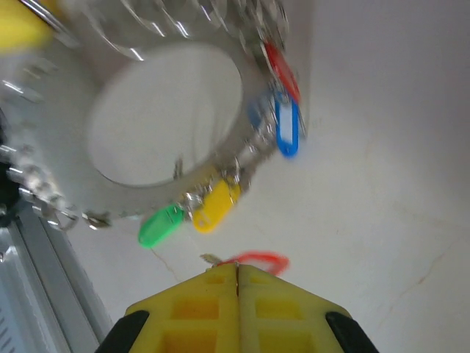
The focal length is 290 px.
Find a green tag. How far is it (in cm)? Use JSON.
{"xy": [167, 220], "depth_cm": 23.0}
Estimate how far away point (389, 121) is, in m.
0.188
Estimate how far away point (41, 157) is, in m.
0.111
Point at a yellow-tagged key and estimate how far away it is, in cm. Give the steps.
Position in the image: (224, 196)
Edges: (196, 229), (233, 185)
Span in the image = sqrt((233 - 196)^2 + (229 - 185)^2) = 57 px
True span: about 4.4 cm
Distance = focal length * true span / span in the image = 290 * 4.4 / 57 = 22.4 cm
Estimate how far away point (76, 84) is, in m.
0.100
